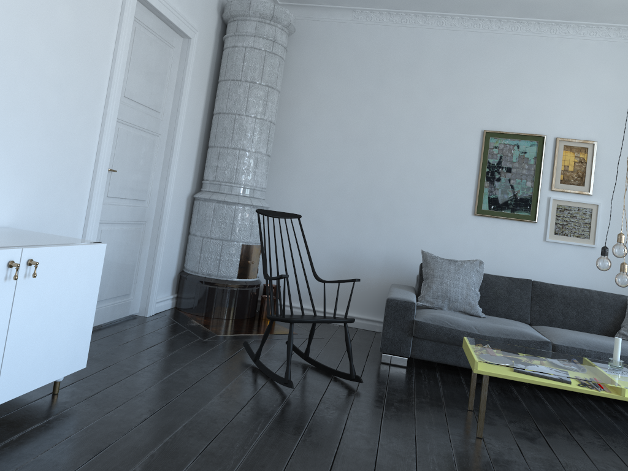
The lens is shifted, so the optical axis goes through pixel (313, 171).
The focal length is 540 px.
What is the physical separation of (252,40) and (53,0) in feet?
7.35

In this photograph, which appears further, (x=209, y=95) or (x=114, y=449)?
(x=209, y=95)

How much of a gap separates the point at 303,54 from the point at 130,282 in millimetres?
2780

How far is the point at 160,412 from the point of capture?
254 centimetres

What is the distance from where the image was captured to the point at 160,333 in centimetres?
394

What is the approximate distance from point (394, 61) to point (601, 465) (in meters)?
3.76

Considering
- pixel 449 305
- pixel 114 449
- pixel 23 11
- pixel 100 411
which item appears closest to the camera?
pixel 114 449

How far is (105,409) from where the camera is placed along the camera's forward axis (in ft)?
8.13

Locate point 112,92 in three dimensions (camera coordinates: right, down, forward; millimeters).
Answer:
(-1318, -516, 3534)

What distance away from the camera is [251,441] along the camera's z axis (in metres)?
2.36

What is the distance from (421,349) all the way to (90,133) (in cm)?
273

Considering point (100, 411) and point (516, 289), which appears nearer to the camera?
point (100, 411)

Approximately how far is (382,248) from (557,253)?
1.58 meters

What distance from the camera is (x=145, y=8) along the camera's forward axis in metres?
3.96

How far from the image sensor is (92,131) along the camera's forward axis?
342 cm

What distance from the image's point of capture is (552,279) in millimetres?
4903

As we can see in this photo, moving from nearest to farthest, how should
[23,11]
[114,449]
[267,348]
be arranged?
[114,449] → [23,11] → [267,348]

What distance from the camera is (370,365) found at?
12.8 feet

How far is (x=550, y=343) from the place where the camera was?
3.77 m

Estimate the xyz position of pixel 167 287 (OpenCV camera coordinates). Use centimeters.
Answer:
(-130, 103, 478)

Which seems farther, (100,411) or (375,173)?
(375,173)

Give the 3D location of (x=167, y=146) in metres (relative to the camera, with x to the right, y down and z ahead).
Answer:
(-1.23, -0.20, 4.54)

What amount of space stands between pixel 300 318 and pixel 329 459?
104cm
